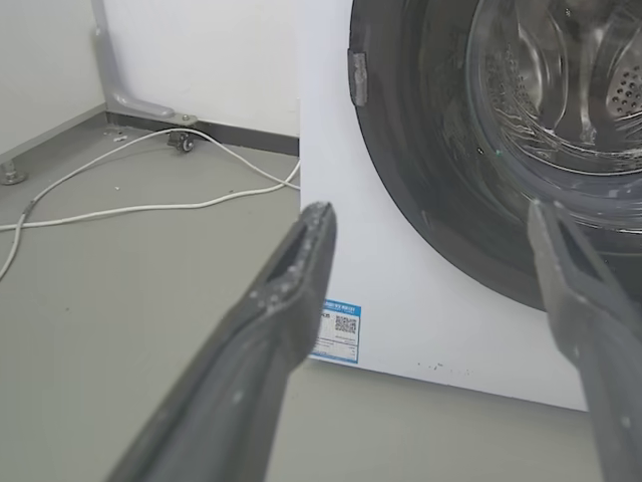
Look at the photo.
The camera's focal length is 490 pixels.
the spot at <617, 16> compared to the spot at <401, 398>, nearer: spot at <617, 16>
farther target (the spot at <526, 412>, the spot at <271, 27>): spot at <271, 27>
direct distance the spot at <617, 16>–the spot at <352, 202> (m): 0.319
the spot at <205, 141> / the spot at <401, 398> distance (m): 0.890
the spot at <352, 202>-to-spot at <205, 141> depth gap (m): 0.802
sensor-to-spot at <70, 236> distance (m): 1.033
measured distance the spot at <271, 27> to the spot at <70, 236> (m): 0.558
